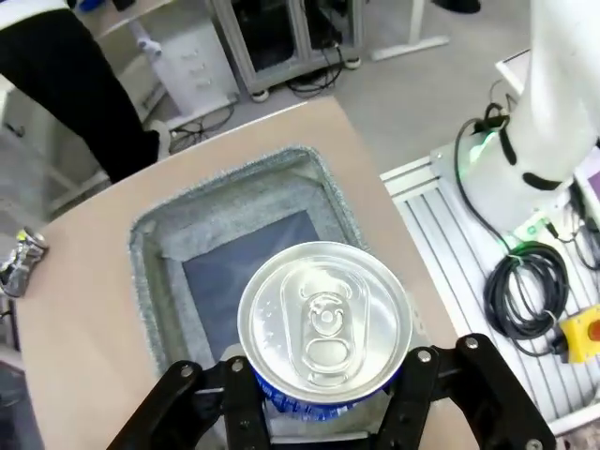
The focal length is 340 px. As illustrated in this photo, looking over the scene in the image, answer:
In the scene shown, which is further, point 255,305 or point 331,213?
point 331,213

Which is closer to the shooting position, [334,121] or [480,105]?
[334,121]

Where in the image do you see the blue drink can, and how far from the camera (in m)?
(323, 323), 0.097 m

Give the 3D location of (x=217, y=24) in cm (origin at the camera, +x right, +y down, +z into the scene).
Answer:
(-35.5, -88.4, 124.7)

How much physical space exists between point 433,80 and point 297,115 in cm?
135.4

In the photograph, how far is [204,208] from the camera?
377mm

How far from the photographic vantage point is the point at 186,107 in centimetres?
151.5

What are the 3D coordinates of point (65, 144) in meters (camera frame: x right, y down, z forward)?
(-1.479, -0.537, 1.727)

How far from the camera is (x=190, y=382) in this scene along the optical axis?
10.1 centimetres

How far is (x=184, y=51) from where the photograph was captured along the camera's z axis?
1.234 metres

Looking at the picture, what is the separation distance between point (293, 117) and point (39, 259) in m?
0.456

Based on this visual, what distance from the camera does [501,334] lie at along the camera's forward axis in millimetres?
437

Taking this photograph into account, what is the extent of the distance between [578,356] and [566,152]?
31.3cm

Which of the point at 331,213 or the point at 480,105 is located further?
the point at 480,105

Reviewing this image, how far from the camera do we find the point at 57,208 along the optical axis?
1.553 meters

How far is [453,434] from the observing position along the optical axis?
0.295 meters

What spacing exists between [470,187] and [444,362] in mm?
459

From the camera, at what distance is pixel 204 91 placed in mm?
1489
